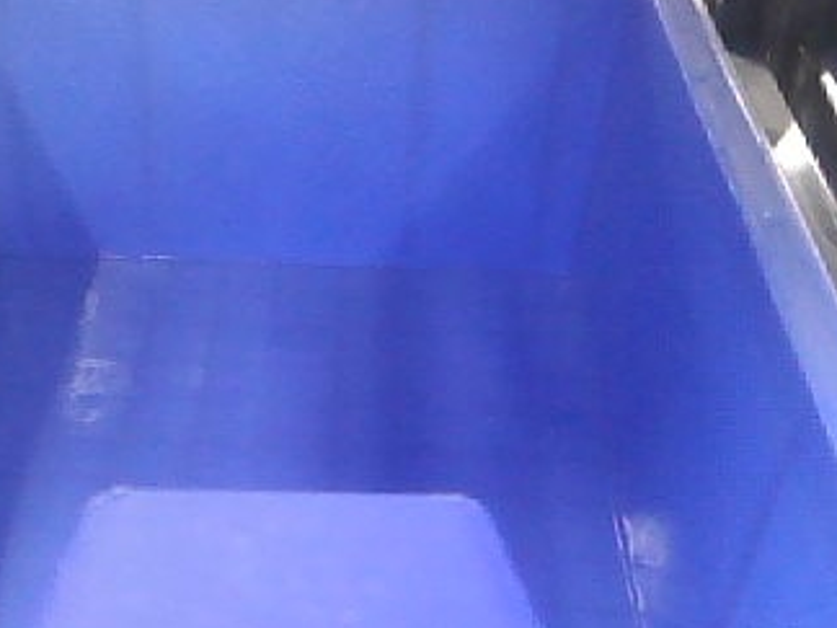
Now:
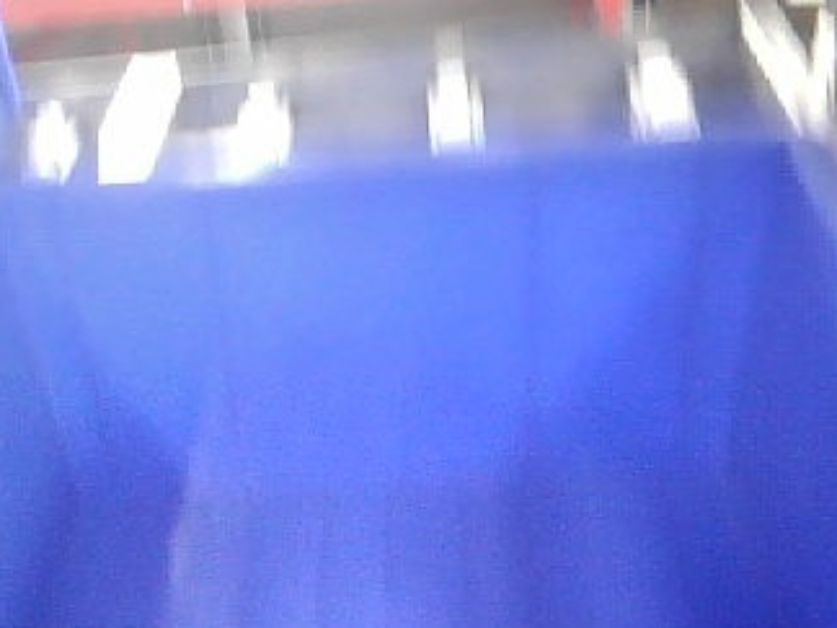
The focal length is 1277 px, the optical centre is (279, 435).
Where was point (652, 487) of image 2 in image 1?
[501, 292]
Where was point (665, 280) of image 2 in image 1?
[529, 107]
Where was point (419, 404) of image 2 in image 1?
[309, 204]
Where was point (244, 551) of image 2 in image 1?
[143, 314]
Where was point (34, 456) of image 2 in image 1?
out of view
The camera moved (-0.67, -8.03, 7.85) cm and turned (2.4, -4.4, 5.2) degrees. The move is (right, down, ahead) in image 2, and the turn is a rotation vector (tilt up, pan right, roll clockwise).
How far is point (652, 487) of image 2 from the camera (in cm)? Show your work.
Match in image 1: (501, 292)
Lens distortion: small
Without the rotation = (501, 292) rotated by (-2.4, 4.4, -5.2) degrees = (591, 320)
Shift in y = 320 - 487 = -167 px
Pixels from centre = 320 - 435 = -115 px
Depth = (focal length * move down - pixels from centre * move ahead) / shift = (1277 * (-8.03) - (-115) * 7.85) / (-167) = (-10254.31 - (-902.75)) / (-167) = -9351.56 / (-167) = 56.0 cm
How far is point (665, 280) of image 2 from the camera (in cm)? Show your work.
Match in image 1: (529, 107)
Lens distortion: small
Without the rotation = (529, 107) rotated by (-2.4, 4.4, -5.2) degrees = (600, 132)
Shift in y = 132 - 280 = -148 px
Pixels from centre = 132 - 435 = -303 px
Depth = (focal length * move down - pixels from centre * move ahead) / shift = (1277 * (-8.03) - (-303) * 7.85) / (-148) = (-10254.31 - (-2378.55)) / (-148) = -7875.76 / (-148) = 53.2 cm
